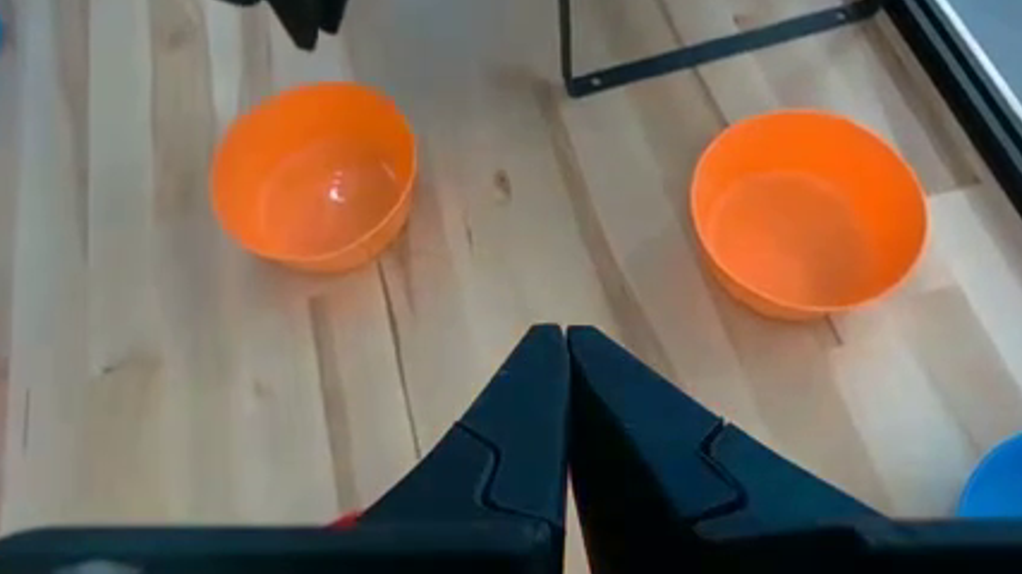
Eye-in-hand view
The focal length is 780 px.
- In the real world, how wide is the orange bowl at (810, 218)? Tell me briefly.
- It measures about 0.115 metres.
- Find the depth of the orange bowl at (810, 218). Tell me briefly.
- I'd say 0.445 metres.
